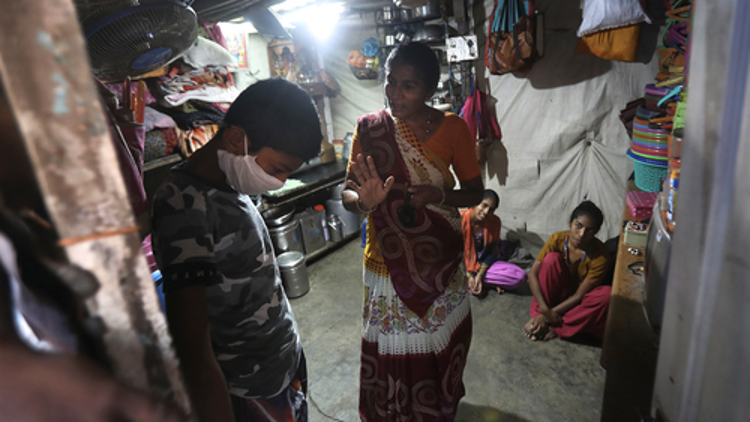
Would you say pixel 588,179 sits under 13 ft away from the camera? True or false?
true
Would you say the white face mask at 246,173 sits under 5 ft away from the camera? True or false?
true
Would you say the yellow bag at 612,44 sits under 4 ft away from the camera? True or false?
false
Would you say pixel 431,319 sits under 3.3 ft away from the camera? True or false?
false
